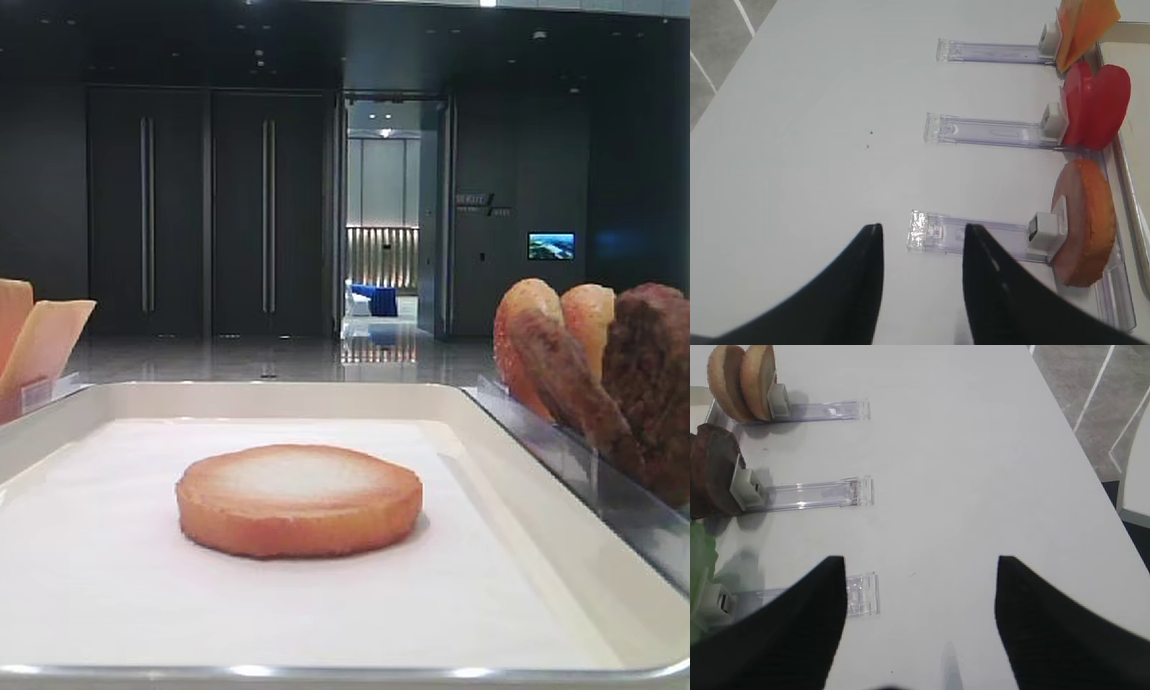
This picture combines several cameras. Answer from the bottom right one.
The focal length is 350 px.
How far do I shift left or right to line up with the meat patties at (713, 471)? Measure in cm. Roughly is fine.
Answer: left by 17 cm
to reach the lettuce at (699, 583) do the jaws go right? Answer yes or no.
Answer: no
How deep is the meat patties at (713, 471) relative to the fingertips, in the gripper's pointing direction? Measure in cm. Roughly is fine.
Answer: approximately 18 cm
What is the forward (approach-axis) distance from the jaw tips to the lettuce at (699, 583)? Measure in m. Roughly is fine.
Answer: approximately 0.11 m
